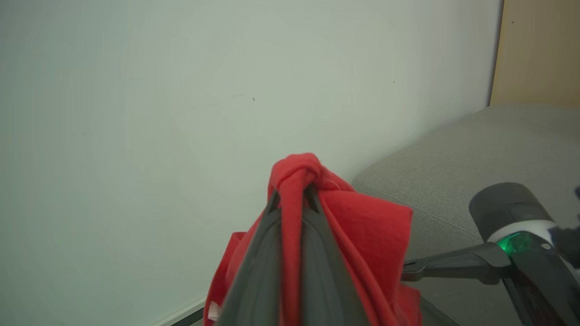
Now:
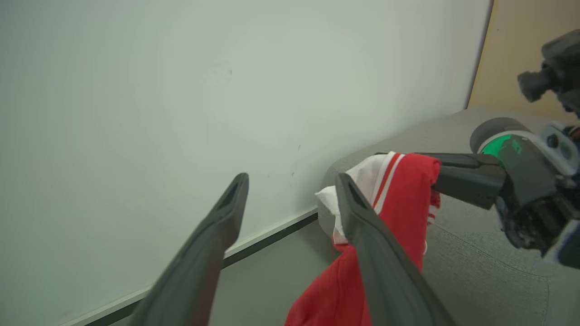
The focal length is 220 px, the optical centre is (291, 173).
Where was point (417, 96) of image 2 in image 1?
[434, 100]
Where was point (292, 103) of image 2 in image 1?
[311, 120]
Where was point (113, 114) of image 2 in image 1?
[153, 147]
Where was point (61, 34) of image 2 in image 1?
[107, 82]
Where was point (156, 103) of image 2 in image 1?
[189, 134]
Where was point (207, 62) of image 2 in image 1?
[232, 92]
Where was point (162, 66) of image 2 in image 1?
[193, 101]
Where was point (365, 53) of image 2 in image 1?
[378, 66]
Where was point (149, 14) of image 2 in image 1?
[180, 57]
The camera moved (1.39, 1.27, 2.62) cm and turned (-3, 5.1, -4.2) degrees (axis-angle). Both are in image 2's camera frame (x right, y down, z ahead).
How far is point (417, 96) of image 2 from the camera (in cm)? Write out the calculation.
Same point in image 1: (434, 100)
Lens distortion: small
With the camera's turn undone = (434, 100) rotated by (3, -5.1, 4.2) degrees = (415, 101)
Parallax in y = 101 - 96 = 5 px, too small to triangulate
Estimated depth ~ 99.6 cm
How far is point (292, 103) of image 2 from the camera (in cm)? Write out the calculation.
Same point in image 1: (311, 120)
Lens distortion: small
With the camera's turn undone = (311, 120) rotated by (3, -5.1, 4.2) degrees = (296, 109)
Parallax in y = 109 - 103 = 6 px, too small to triangulate
Estimated depth ~ 65.3 cm
